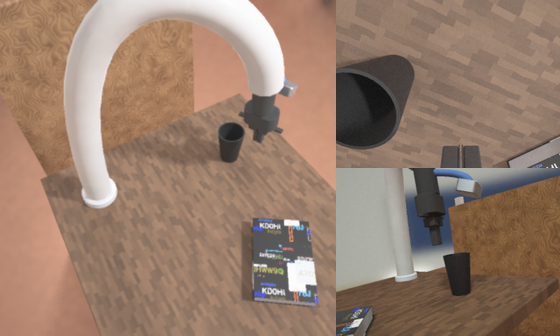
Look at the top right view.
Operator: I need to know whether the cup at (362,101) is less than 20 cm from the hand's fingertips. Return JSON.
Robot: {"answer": true}
